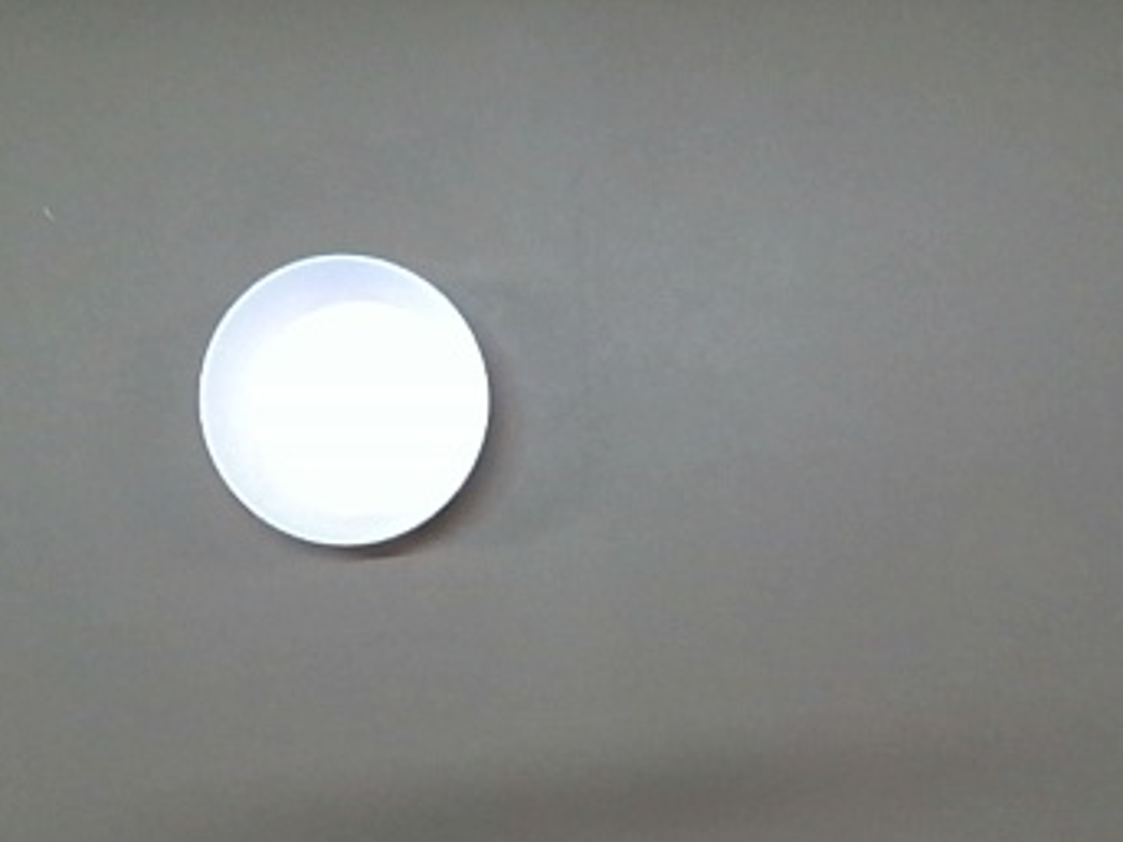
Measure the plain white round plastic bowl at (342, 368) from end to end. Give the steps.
Actual span ≈ 12.4 cm
Edge pixels: (345, 257), (345, 545)
Apparent span = 545 - 257 = 288 px
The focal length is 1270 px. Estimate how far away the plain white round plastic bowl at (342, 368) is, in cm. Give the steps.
Distance from the camera = focal length × actual span / apparent span = 1270 × 12.4 / 288 = 54.7 cm
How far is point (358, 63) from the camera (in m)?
0.551
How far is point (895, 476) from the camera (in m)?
0.569
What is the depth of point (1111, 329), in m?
0.563
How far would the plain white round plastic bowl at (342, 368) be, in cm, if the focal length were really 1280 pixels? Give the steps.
Distance from the camera = focal length × actual span / apparent span = 1280 × 12.4 / 288 = 55.1 cm
